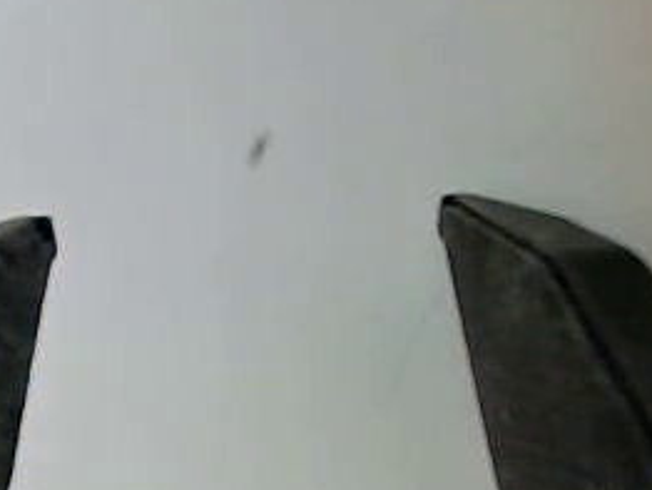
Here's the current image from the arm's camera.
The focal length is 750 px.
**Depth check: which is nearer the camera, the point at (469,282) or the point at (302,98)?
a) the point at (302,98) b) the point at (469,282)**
b) the point at (469,282)

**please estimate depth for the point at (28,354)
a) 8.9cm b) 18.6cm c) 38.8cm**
a) 8.9cm

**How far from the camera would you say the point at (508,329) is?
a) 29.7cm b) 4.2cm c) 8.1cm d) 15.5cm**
c) 8.1cm

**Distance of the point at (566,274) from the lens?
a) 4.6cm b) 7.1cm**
b) 7.1cm

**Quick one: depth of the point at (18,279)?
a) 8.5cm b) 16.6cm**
a) 8.5cm

